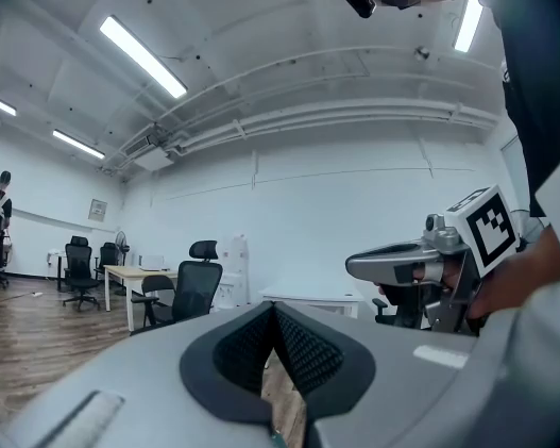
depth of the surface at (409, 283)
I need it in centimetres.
Its depth is about 13.4 cm.
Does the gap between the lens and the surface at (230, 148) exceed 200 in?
No.
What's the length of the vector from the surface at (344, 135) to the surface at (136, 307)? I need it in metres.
It's about 4.419 m.
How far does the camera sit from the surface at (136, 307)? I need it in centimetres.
202.4 cm or so.
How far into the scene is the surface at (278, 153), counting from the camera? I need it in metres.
I'd estimate 2.280 m.
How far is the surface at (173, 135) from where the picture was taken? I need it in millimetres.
It's about 2232 mm away.
